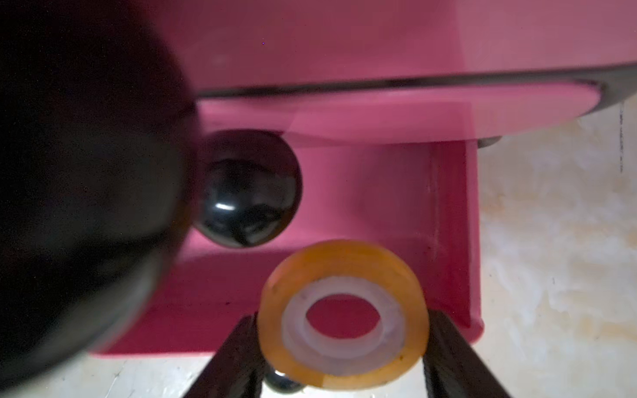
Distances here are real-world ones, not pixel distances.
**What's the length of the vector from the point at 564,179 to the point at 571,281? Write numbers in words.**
Two inches

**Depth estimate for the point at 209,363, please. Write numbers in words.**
Three inches

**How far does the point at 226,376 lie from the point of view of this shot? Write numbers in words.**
Three inches

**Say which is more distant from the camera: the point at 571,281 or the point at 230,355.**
The point at 571,281

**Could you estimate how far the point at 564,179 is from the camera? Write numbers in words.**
Seven inches

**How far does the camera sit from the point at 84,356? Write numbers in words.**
Seven inches

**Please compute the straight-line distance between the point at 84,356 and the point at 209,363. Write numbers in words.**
Six inches

